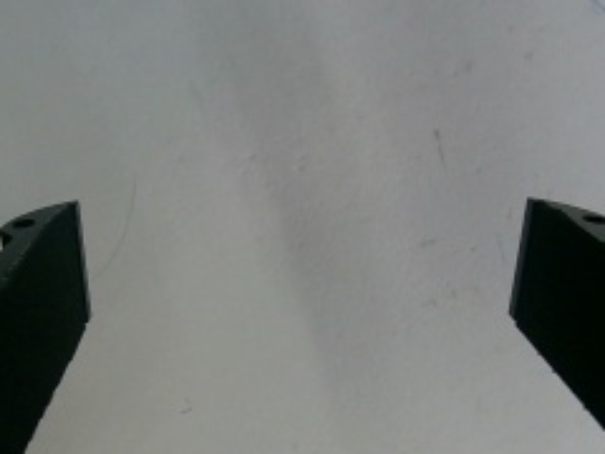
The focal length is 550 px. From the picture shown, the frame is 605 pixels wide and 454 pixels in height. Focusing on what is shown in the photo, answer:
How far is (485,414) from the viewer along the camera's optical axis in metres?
0.26

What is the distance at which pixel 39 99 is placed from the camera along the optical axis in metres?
0.19

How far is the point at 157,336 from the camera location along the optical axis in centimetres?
23.1

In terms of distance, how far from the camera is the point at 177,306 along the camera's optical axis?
0.746 feet

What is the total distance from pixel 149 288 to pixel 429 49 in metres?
0.14

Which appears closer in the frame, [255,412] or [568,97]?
[568,97]

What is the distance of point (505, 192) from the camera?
22.5cm

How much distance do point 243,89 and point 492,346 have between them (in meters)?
0.15

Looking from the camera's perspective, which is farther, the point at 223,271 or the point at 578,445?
the point at 578,445

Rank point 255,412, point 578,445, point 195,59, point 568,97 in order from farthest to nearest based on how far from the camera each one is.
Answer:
point 578,445, point 255,412, point 568,97, point 195,59

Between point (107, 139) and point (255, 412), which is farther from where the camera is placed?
point (255, 412)

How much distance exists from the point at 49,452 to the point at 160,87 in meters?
0.18

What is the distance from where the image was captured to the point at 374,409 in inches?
10.02

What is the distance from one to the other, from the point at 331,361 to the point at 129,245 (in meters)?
0.10

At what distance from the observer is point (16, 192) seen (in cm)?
20.3

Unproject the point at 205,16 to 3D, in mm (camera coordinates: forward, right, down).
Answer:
(189, -35, -75)

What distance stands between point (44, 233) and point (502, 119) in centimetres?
17.9

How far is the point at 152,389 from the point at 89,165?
104 mm

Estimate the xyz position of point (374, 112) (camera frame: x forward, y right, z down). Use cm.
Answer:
(20.8, 2.6, -4.3)

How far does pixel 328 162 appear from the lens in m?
0.21

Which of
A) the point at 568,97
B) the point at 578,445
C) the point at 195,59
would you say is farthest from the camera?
the point at 578,445

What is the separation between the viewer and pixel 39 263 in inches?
3.23

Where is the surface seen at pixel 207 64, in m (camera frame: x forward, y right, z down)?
(0.195, -0.035, -0.059)
